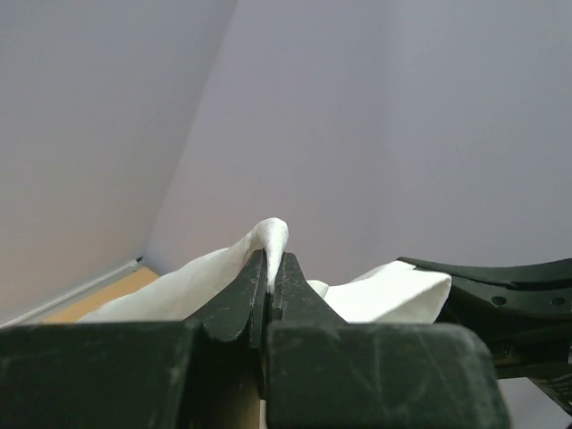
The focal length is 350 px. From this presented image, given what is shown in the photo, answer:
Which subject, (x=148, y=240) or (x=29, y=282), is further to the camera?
(x=148, y=240)

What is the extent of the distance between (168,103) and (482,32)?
22.22 inches

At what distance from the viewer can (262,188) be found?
78.0 centimetres

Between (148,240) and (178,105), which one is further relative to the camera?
(148,240)

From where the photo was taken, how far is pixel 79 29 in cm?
42.3

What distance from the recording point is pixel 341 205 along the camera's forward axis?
0.734 metres

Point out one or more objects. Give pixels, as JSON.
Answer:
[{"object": "cloth", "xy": [268, 237]}]

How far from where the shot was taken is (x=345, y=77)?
66.2 centimetres

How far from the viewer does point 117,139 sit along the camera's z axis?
1.960 feet

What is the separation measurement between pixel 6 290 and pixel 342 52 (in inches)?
28.67

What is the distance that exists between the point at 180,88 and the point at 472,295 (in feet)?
2.020

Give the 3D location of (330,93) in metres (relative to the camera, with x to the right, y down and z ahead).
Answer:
(0.081, -0.245, 0.678)

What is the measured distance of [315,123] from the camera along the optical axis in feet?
2.305

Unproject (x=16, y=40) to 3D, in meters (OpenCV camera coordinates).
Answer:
(-0.293, -0.193, 0.374)

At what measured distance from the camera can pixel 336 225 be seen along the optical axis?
750 millimetres

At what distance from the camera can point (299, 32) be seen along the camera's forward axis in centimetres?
66.4

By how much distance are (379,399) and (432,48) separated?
2.291ft
